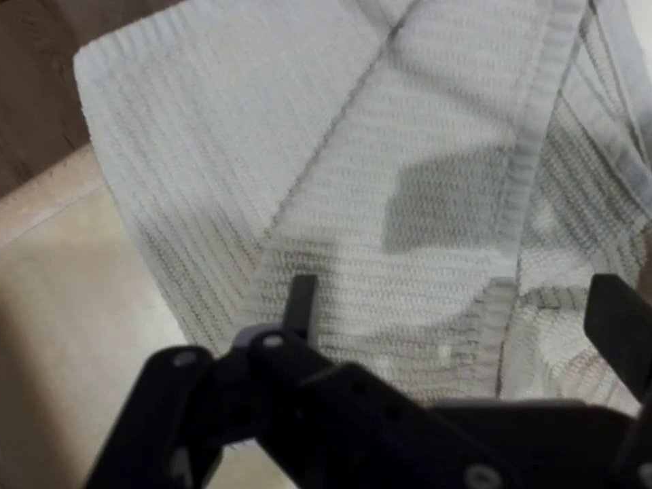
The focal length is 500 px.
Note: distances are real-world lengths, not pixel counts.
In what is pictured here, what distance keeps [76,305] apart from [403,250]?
16.4 centimetres

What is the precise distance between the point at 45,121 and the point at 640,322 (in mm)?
1237

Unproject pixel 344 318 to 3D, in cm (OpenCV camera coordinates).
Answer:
(0.8, 3.1, 20.7)

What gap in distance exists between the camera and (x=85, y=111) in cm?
22.0

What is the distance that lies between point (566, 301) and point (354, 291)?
8.7 cm

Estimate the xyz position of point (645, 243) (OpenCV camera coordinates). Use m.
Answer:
(0.131, 0.000, 0.195)

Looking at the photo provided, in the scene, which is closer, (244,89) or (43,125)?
(244,89)

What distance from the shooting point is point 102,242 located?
0.805ft

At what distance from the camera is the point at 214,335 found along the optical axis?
0.236m

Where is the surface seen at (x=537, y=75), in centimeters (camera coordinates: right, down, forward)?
(7.8, -6.2, 17.9)

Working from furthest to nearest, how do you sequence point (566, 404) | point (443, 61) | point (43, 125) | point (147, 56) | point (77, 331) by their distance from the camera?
point (43, 125) > point (77, 331) > point (147, 56) > point (443, 61) > point (566, 404)

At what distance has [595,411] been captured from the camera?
92 mm

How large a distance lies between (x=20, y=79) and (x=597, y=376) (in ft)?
4.112

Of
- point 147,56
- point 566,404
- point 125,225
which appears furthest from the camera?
point 125,225

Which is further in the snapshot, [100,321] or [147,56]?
[100,321]

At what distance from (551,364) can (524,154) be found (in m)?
0.087

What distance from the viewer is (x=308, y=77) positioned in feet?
0.683

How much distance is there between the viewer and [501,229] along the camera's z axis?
0.195 m

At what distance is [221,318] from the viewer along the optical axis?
0.772 ft

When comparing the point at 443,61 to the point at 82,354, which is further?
the point at 82,354

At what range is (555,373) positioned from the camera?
0.203 meters

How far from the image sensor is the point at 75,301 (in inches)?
9.99

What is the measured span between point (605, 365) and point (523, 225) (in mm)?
65
